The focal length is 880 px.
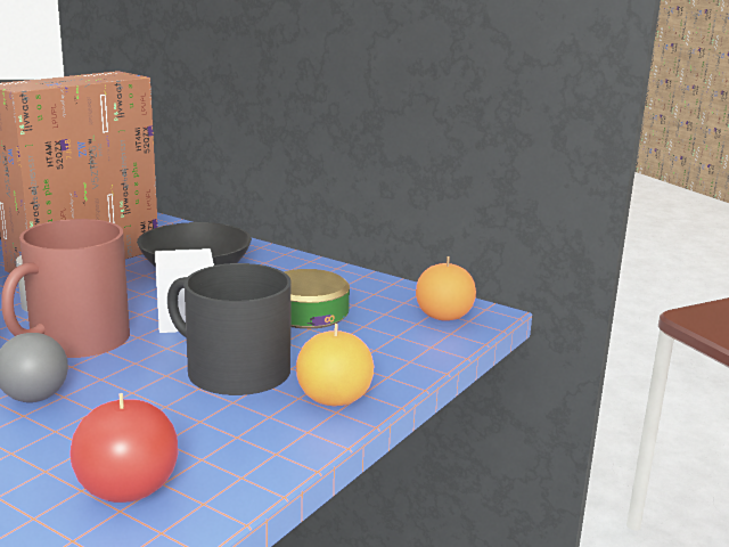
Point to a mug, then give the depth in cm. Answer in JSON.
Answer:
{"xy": [235, 329], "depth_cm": 72.3}

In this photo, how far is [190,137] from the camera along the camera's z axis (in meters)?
1.487

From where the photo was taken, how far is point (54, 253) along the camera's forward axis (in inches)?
30.00

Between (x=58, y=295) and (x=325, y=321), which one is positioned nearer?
(x=58, y=295)

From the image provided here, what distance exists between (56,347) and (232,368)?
14.3 centimetres

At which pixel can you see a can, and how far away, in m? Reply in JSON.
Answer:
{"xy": [318, 299], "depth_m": 0.863}

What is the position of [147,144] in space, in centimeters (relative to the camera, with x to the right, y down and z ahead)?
(-25.2, -15.0, 102.1)

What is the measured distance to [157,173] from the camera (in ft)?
5.110

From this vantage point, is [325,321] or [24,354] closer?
[24,354]

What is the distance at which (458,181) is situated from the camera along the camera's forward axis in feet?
4.006

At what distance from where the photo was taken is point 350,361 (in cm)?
70.5

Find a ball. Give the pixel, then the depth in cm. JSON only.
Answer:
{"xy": [32, 367], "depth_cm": 69.2}

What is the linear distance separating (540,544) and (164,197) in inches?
33.75

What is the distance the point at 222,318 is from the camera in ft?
2.361

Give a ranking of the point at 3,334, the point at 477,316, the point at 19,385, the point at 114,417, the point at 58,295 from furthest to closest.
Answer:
the point at 477,316
the point at 3,334
the point at 58,295
the point at 19,385
the point at 114,417

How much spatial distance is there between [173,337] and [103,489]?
0.931 ft

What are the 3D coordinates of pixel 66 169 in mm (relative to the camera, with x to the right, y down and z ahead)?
(-321, -112, 949)

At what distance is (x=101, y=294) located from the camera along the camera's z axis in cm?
79.1

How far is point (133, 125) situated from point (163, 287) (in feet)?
0.830

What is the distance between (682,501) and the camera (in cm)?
185.4

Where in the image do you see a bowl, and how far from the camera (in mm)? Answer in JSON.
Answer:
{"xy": [197, 239], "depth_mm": 1055}
